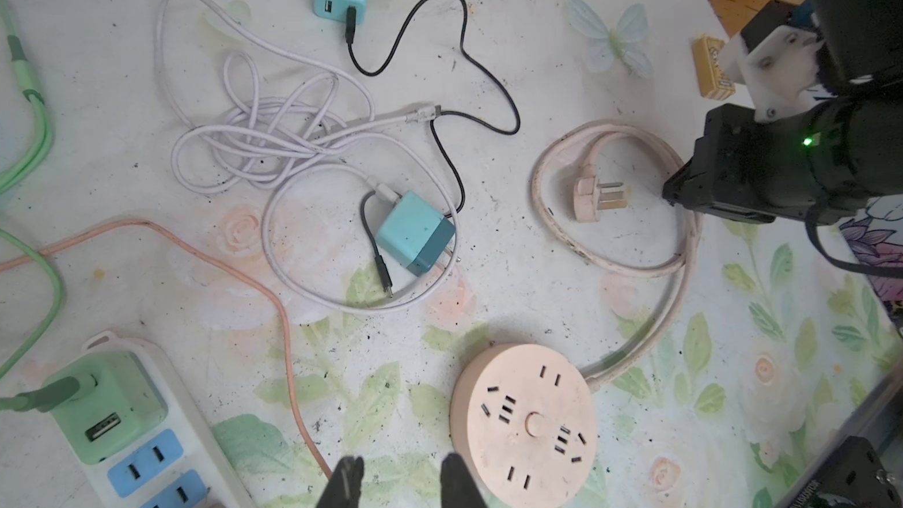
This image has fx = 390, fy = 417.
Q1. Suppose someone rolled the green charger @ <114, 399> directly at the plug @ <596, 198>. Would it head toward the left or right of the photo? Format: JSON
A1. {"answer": "right"}

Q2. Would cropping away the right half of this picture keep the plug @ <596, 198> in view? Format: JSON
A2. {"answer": "no"}

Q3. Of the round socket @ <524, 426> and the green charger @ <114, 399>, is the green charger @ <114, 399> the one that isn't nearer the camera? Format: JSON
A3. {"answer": "no"}

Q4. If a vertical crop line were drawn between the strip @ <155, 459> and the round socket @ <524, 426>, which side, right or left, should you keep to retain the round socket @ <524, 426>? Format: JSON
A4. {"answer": "right"}

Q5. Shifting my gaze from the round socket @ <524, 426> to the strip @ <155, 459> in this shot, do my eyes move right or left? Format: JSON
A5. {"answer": "left"}

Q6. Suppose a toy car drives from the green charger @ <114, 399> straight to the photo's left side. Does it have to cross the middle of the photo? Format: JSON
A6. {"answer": "no"}

